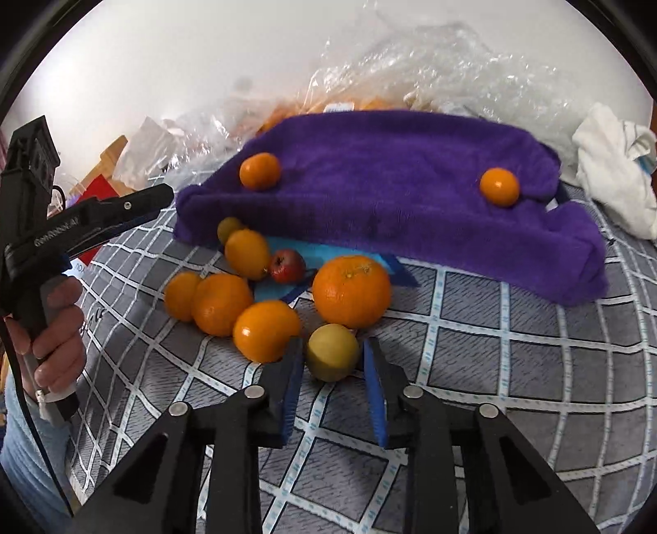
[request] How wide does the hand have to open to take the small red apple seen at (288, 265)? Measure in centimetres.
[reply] I'd put it at 2.3cm.
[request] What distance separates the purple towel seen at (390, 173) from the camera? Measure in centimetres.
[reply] Estimated at 21.9cm.
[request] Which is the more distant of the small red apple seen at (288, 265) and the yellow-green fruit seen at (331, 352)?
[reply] The small red apple lies farther out.
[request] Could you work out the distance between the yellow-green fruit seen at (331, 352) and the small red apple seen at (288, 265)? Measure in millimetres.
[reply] Somewhere around 66mm.
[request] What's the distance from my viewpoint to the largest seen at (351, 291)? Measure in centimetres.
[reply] About 12.1cm.
